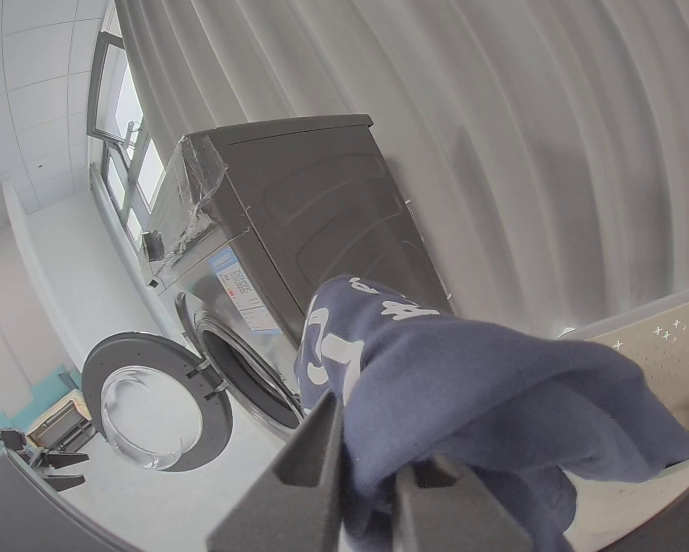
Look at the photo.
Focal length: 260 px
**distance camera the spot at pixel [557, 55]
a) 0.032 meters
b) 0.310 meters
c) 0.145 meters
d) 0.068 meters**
b)

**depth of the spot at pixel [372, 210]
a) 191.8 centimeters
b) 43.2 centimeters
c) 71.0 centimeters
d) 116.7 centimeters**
b)

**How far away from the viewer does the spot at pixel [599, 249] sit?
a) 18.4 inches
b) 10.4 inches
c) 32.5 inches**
a)

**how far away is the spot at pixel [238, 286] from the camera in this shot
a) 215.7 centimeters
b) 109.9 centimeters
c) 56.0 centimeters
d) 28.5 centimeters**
d)

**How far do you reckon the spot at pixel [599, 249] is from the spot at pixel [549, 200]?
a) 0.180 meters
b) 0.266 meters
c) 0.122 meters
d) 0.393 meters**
a)

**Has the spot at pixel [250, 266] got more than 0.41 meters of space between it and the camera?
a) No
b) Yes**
a)

